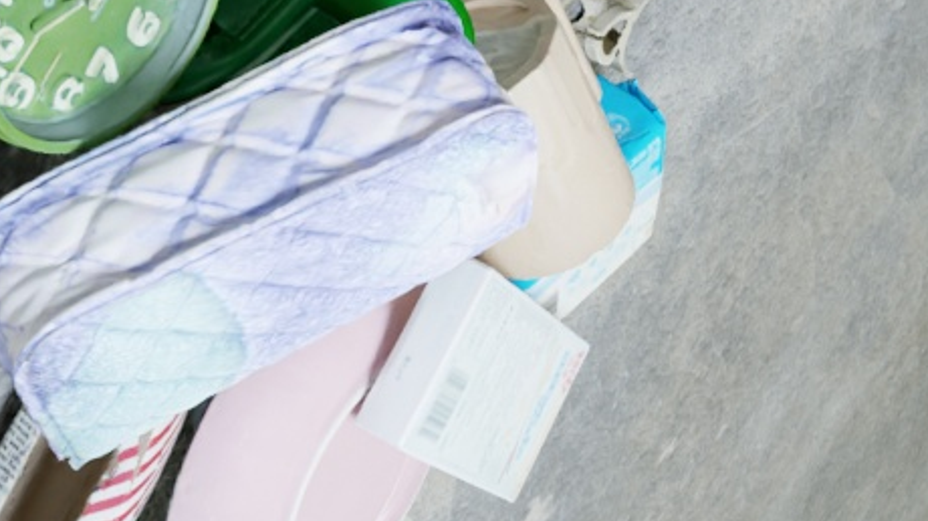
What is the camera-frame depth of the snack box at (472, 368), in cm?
82.6
